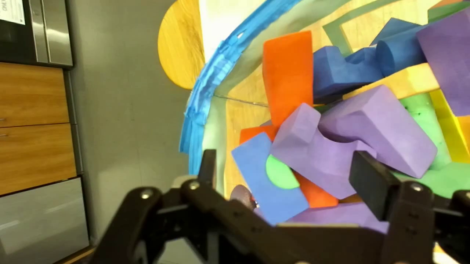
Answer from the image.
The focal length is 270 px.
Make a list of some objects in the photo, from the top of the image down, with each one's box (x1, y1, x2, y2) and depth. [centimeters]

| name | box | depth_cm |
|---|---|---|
| stainless steel oven | [0, 0, 73, 67] | 195.4 |
| purple foam block | [416, 8, 470, 116] | 20.8 |
| blue foam block | [370, 18, 420, 46] | 26.3 |
| blue foam block | [376, 25, 427, 77] | 23.9 |
| orange foam block | [263, 31, 314, 127] | 21.9 |
| blue foam block | [313, 46, 384, 98] | 24.0 |
| yellow foam block | [343, 63, 440, 100] | 21.7 |
| wooden cabinet | [0, 63, 69, 127] | 191.9 |
| purple foam block | [318, 85, 437, 178] | 21.1 |
| yellow foam block | [430, 89, 470, 163] | 33.1 |
| green foam block | [400, 93, 451, 170] | 23.3 |
| purple foam block | [271, 104, 376, 199] | 21.5 |
| wooden cabinet | [0, 124, 76, 195] | 189.5 |

